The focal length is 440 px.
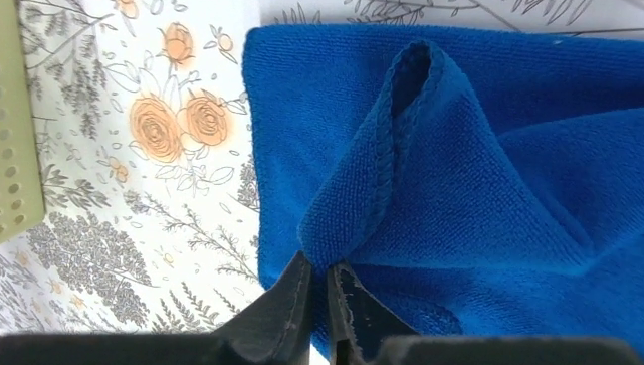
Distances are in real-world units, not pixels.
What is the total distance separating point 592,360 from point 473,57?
0.13 meters

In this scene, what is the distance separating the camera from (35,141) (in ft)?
1.02

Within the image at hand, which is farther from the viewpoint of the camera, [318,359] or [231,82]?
[318,359]

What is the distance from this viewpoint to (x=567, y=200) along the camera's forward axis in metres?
0.14

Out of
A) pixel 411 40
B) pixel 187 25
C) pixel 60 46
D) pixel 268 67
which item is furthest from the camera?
pixel 60 46

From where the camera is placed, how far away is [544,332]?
0.17 m

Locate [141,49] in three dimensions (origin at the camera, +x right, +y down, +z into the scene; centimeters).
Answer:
(-9.5, -6.9, 23.2)

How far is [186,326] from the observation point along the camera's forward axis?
0.32 metres

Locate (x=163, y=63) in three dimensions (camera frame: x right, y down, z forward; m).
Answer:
(-0.082, -0.061, 0.229)

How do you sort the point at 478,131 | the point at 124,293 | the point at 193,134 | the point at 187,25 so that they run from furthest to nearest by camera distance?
1. the point at 124,293
2. the point at 193,134
3. the point at 187,25
4. the point at 478,131

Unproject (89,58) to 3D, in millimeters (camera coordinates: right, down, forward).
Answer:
(-133, -71, 253)

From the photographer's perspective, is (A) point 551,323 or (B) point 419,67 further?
(A) point 551,323

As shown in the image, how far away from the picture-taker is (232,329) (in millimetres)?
80

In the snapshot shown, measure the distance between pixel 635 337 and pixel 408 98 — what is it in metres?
0.12

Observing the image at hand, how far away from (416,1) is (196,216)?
17.4cm

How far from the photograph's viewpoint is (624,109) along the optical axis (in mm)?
138

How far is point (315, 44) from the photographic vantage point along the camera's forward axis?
0.574 ft

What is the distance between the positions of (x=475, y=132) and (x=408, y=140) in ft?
0.07

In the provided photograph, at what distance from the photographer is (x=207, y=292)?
0.953 feet

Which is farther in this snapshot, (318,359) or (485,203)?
(318,359)

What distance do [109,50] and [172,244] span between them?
4.87 inches

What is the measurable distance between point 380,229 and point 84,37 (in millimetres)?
207

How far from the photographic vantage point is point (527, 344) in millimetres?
33
